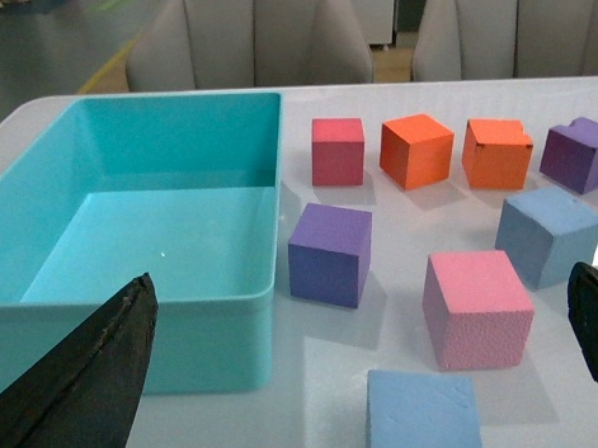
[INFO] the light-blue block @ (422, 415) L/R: right
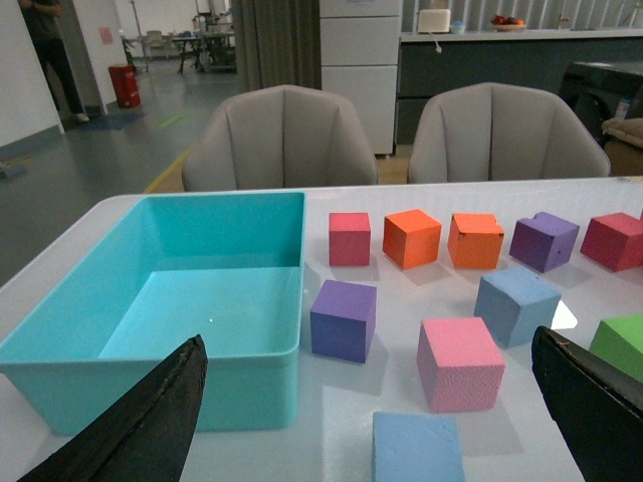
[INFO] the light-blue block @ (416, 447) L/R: right
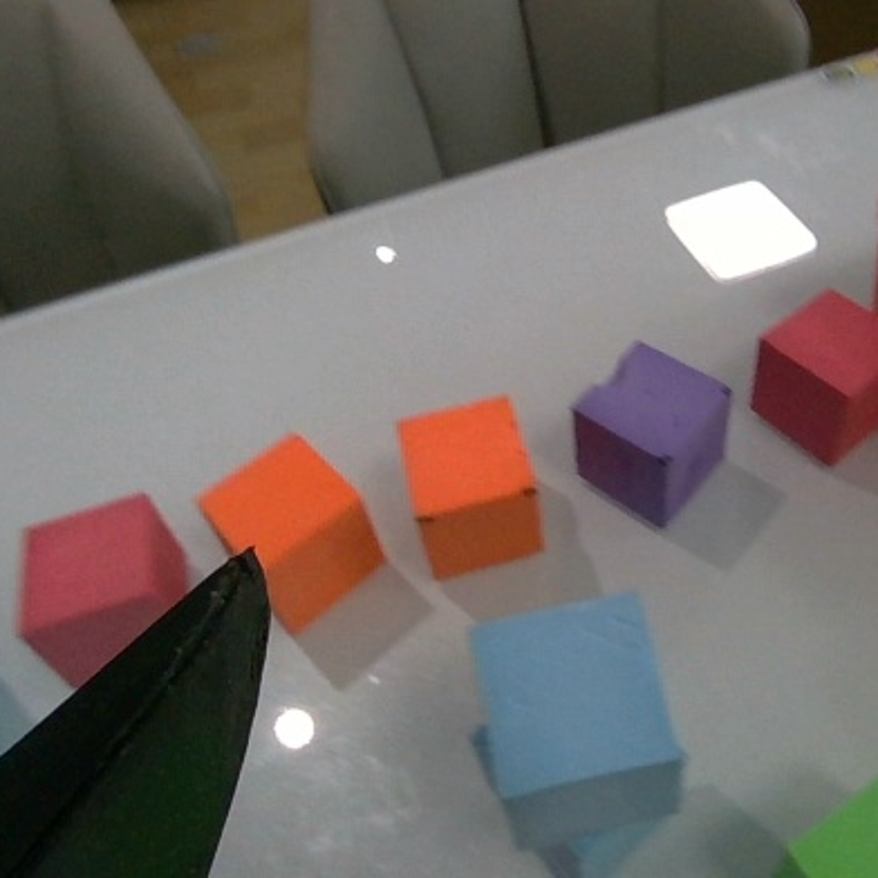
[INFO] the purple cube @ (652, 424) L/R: right
